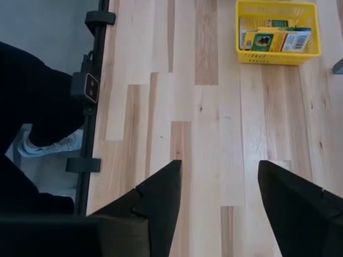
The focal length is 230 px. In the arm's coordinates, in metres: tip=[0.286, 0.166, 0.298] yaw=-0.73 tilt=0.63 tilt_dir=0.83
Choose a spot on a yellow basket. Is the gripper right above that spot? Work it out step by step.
Yellow basket: at (278, 55)
Going straight down, the gripper lands at: (204, 187)
Offset right in the image ≈ 0.138 m
Offset up in the image ≈ 0.237 m
Image right, in the arm's axes = (cos(yaw), sin(yaw)) = (cos(-0.73), sin(-0.73)) = (0.745, -0.667)
Image up, in the arm's axes = (-sin(yaw), cos(yaw)) = (0.667, 0.745)
Move = offset right * image right + offset up * image up = 0.138 * (0.745, -0.667) + 0.237 * (0.667, 0.745) = (0.261, 0.085) m
Target = tip + move = (0.286, 0.166) + (0.261, 0.085) = (0.547, 0.251) m
Distance to move = sqrt(0.261^2 + 0.085^2) = 0.274 m
Lined up (within 0.02 m)? 0.274 >= 0.02, so no
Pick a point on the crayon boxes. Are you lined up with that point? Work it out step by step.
Crayon boxes: at (277, 39)
Going straight down, the gripper lands at: (204, 187)
Offset right in the image ≈ 0.131 m
Offset up in the image ≈ 0.257 m
Image right, in the arm's axes = (cos(yaw), sin(yaw)) = (cos(-0.73), sin(-0.73)) = (0.745, -0.667)
Image up, in the arm's axes = (-sin(yaw), cos(yaw)) = (0.667, 0.745)
Move = offset right * image right + offset up * image up = 0.131 * (0.745, -0.667) + 0.257 * (0.667, 0.745) = (0.269, 0.104) m
Target = tip + move = (0.286, 0.166) + (0.269, 0.104) = (0.555, 0.270) m
Distance to move = sqrt(0.269^2 + 0.104^2) = 0.288 m
Lined up (within 0.02 m)? 0.288 >= 0.02, so no
